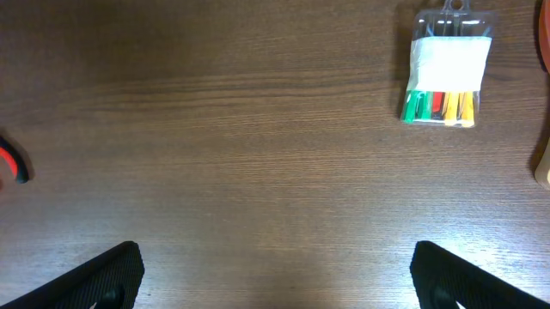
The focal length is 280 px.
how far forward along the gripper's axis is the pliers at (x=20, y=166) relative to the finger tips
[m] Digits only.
0.263
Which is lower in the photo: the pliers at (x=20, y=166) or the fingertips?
the fingertips
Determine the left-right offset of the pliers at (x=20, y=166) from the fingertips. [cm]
left: 34.8
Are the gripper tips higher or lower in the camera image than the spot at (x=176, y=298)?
higher
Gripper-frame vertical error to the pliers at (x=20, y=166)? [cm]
down: 10.2
